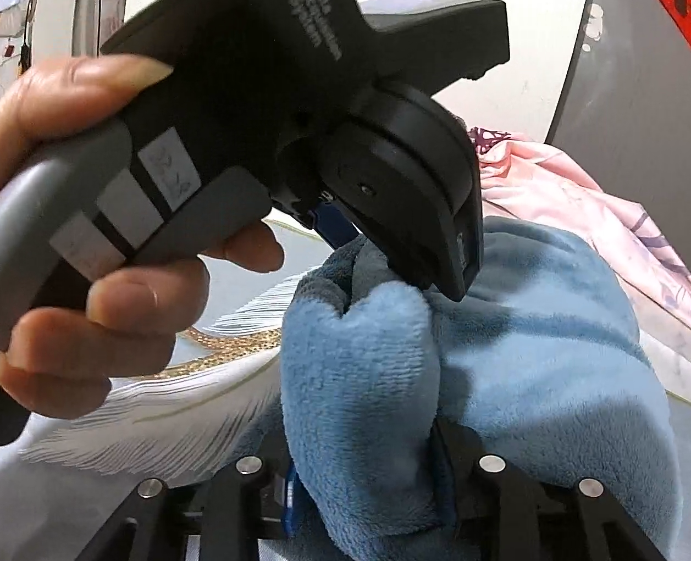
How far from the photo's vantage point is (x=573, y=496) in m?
0.053

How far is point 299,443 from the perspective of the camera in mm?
76

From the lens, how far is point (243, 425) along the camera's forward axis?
164 mm

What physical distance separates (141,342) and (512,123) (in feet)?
2.431

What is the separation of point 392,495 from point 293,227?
29.2 cm

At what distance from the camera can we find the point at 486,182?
1.532ft

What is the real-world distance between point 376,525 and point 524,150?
1.833 feet

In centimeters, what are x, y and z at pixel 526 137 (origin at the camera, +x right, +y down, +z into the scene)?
(30.1, -25.4, 48.4)

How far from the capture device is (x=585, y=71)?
0.468 metres

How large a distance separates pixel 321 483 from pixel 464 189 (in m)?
0.079

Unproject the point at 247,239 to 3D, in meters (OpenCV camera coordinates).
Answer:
(-0.028, -0.012, 0.096)

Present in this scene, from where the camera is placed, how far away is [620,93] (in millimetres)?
445

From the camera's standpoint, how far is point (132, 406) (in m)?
0.159

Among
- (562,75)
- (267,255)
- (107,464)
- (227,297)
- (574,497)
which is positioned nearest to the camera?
(574,497)

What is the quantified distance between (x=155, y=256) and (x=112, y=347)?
2.5 centimetres

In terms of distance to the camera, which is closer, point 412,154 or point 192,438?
point 412,154

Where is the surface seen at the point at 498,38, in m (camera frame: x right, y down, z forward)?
(0.049, -0.085, 0.085)

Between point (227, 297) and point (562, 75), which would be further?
point (562, 75)

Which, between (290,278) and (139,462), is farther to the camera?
(290,278)

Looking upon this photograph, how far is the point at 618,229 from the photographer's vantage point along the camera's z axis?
378mm

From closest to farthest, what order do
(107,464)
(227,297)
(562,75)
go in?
(107,464) < (227,297) < (562,75)

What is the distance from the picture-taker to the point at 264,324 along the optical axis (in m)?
0.227
